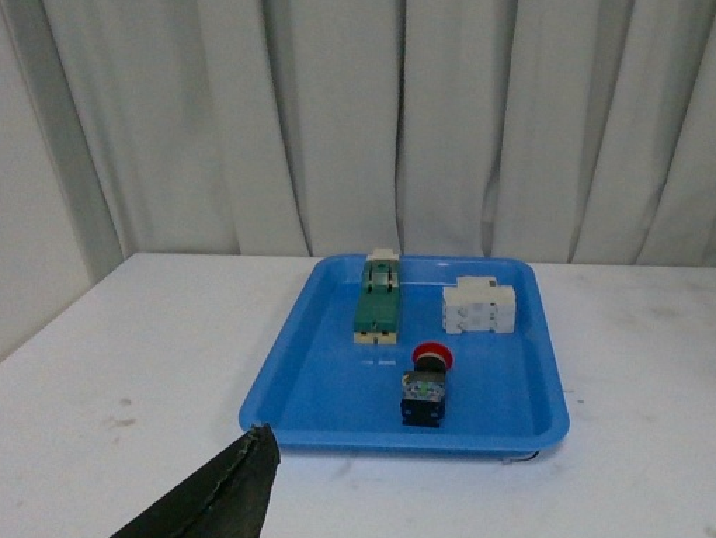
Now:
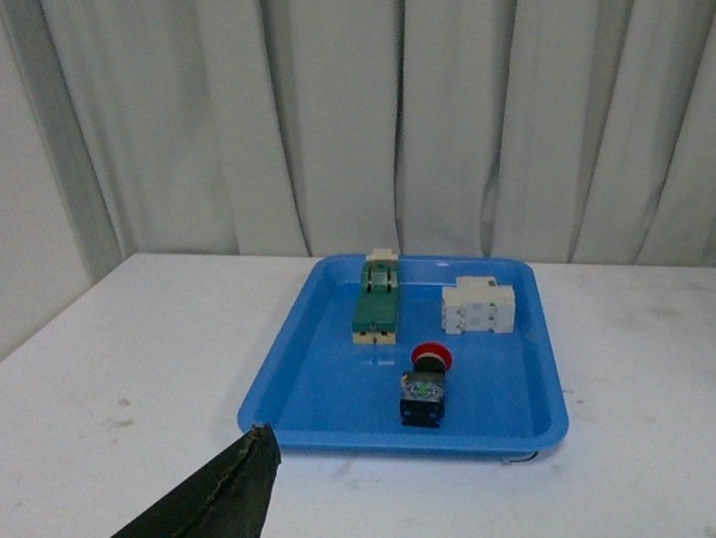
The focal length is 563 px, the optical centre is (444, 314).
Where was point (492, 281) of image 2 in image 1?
[492, 281]
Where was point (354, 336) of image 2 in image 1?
[355, 336]
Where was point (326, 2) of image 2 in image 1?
[327, 2]
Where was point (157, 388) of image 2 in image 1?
[158, 387]
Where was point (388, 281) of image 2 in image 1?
[388, 281]
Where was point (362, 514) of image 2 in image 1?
[363, 513]
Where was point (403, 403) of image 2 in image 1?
[404, 403]
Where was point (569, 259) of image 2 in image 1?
[569, 259]
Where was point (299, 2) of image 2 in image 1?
[301, 2]
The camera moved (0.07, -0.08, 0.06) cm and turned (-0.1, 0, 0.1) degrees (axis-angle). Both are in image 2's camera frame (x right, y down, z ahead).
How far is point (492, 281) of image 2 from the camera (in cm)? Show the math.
Match in image 1: (492, 281)
Lens distortion: small
With the camera's turn undone = (492, 281) rotated by (0.1, 0, -0.1) degrees = (492, 280)
Parallax in y = 280 - 281 = -1 px, too small to triangulate
Depth by eye ≈ 62.7 cm
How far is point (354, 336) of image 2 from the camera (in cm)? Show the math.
Match in image 1: (355, 336)
Lens distortion: small
With the camera's turn undone = (355, 336) rotated by (0.1, 0, -0.1) degrees = (355, 335)
Parallax in x = 355 - 354 = 1 px, too small to triangulate
Depth by eye ≈ 57.4 cm
